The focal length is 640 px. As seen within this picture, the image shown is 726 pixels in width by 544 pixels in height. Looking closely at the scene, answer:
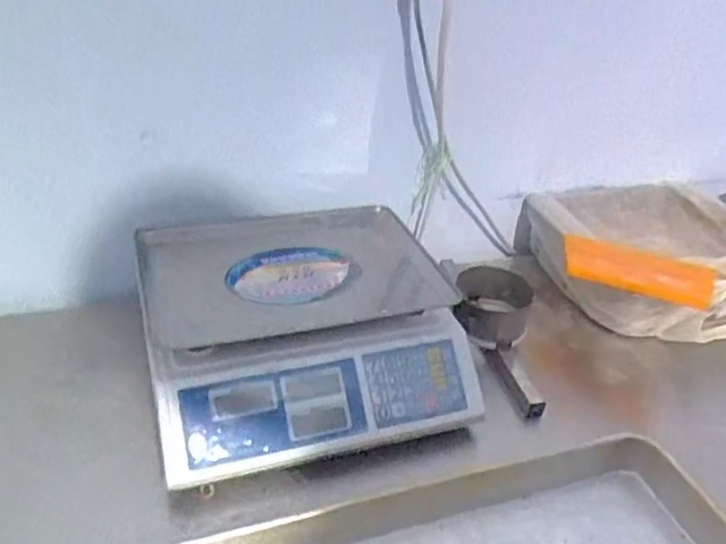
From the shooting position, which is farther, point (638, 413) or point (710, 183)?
point (710, 183)

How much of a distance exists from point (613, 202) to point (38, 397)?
0.847 meters

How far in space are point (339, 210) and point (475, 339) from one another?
0.247m

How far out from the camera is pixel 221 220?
813 millimetres

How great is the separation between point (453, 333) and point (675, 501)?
0.281 metres

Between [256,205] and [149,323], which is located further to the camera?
[256,205]

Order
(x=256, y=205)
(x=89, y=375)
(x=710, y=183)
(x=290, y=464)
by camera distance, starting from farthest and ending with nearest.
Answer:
(x=710, y=183) > (x=256, y=205) > (x=89, y=375) > (x=290, y=464)

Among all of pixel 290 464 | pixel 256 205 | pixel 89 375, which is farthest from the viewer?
pixel 256 205

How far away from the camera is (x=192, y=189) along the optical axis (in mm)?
807

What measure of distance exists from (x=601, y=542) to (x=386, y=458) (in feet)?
0.722

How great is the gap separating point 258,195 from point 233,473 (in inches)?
13.98

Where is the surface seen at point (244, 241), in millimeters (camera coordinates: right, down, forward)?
(-151, -38, 812)

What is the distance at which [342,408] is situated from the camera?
2.129 feet

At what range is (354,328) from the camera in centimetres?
67.7

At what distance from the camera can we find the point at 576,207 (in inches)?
38.96

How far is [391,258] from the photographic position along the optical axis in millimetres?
770

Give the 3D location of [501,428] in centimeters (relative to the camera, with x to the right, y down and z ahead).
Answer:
(15.8, 17.9, 72.7)

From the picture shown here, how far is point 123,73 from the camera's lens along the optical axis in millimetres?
764

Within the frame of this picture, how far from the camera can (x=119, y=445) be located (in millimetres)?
664

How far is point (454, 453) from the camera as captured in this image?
688 mm

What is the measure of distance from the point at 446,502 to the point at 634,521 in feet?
0.633

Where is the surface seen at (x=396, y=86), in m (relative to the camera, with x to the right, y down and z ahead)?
(0.045, -0.252, 0.867)

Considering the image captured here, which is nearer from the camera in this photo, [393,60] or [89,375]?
[89,375]
